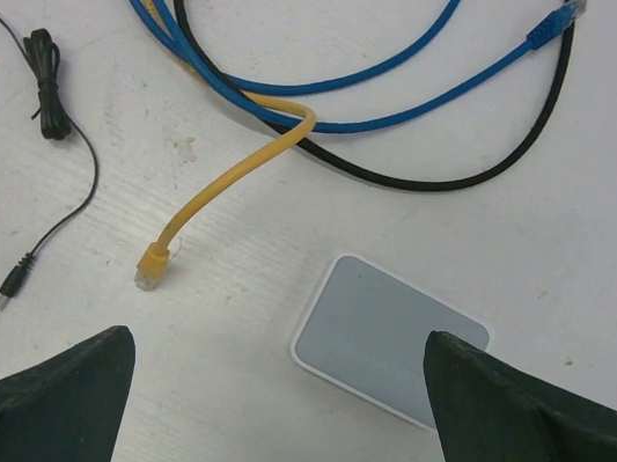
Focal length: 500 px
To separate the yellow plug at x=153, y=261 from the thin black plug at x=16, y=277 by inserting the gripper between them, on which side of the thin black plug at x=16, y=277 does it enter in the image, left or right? Right.
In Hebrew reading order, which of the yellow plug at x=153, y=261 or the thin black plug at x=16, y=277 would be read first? The yellow plug.
